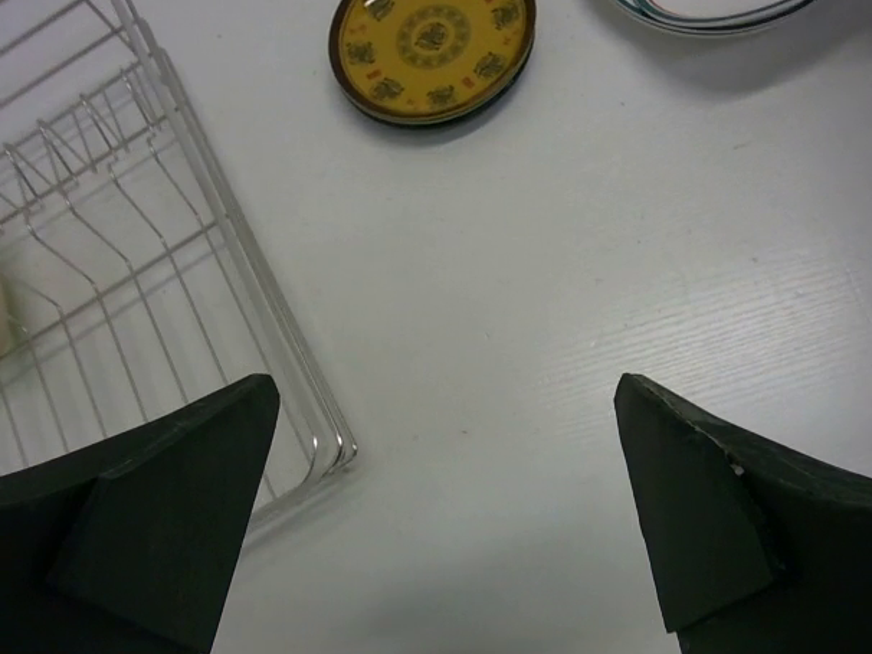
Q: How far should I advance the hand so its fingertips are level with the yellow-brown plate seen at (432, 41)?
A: About 32.5 centimeters
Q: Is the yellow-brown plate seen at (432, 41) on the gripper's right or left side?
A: Left
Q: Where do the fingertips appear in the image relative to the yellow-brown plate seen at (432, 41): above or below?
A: Below
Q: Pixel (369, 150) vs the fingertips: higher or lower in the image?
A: Higher
